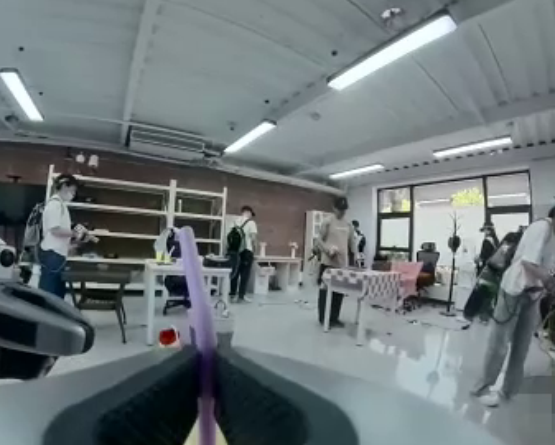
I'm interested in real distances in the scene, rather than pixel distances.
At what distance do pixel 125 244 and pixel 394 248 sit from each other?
5.628 metres

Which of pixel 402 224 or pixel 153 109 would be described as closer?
pixel 153 109

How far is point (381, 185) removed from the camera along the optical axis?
574.3cm

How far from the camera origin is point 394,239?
5693 millimetres

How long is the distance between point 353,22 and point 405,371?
3.199m

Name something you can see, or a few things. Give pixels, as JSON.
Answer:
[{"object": "purple straw", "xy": [200, 346]}]

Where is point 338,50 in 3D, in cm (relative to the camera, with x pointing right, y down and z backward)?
(69.2, -170.8, -229.8)

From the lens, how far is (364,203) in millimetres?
5898

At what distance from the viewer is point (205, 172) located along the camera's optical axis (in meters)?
4.727

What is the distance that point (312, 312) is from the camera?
400.7 cm

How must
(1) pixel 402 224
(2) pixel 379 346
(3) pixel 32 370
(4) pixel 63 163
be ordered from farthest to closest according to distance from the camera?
1. (1) pixel 402 224
2. (4) pixel 63 163
3. (2) pixel 379 346
4. (3) pixel 32 370

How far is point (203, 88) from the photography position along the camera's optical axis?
287.8cm

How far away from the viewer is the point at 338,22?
1925mm

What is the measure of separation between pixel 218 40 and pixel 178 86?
974 millimetres

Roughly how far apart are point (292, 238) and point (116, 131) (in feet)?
14.192

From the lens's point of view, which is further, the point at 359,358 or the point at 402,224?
the point at 402,224

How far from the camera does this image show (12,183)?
8.281ft

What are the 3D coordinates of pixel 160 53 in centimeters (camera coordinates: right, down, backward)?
(-112.8, -181.3, -212.7)
